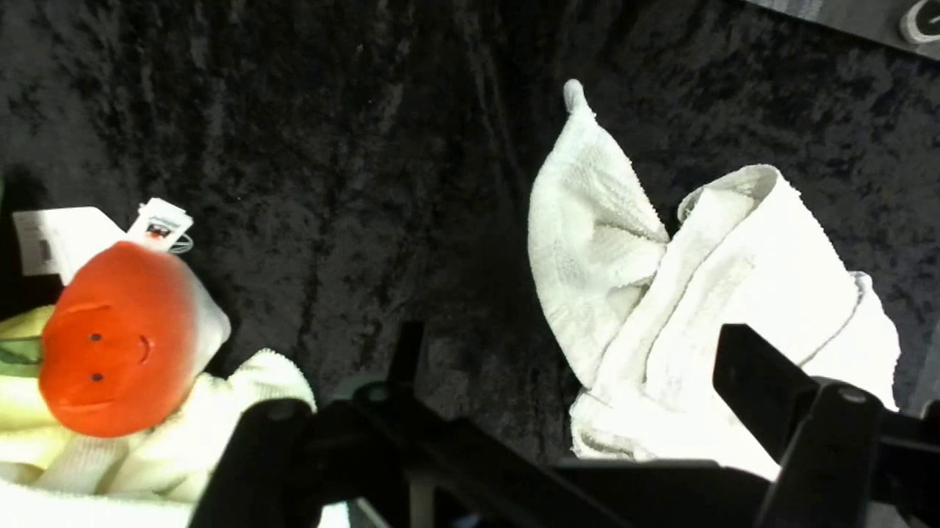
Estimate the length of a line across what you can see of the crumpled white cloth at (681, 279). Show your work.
True size ≈ 17.8 cm
Opposite edges: (530, 263), (880, 302)
Size in pixels = √((880 - 530)² + (302 - 263)²) = 352 px
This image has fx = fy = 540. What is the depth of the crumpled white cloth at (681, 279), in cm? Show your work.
Depth = focal length · true size / size in pixels = 540 · 17.8 / 352 = 27.3 cm
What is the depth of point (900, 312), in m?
0.34
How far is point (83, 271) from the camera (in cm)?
23.8
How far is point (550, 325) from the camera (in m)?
0.29
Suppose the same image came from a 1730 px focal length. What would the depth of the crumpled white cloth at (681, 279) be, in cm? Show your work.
Depth = focal length · true size / size in pixels = 1730 · 17.8 / 352 = 87.5 cm
